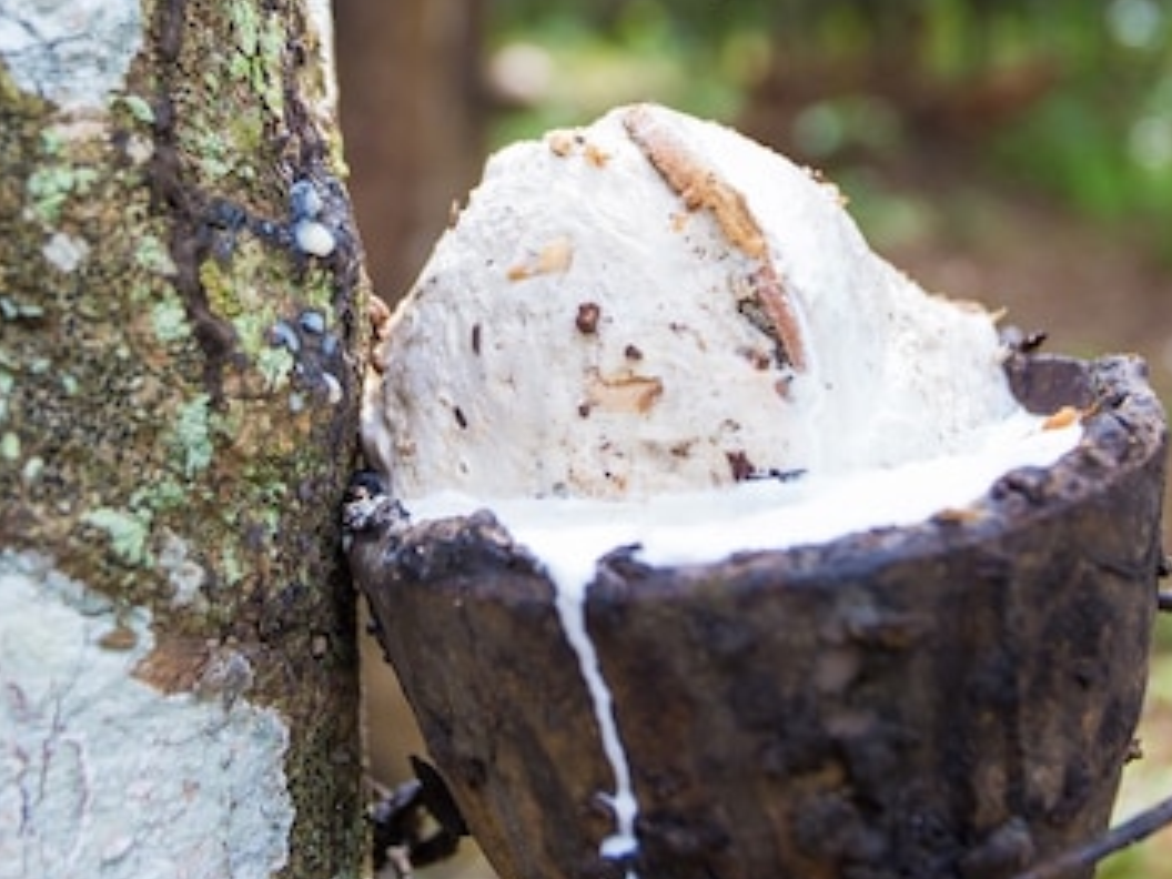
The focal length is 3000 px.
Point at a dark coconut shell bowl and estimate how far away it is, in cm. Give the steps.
Position in the image: (810, 770)
Edge pixels: (484, 844), (1143, 690)
Size in the image = sqrt((1143 - 484)^2 + (844 - 690)^2) = 677 px
Actual size ≈ 11.0 cm
Depth = focal length * actual size / size in the image = 3000 * 11.0 / 677 = 48.7 cm
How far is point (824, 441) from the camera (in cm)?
52.5
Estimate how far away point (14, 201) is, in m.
0.482
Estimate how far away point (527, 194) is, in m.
0.552
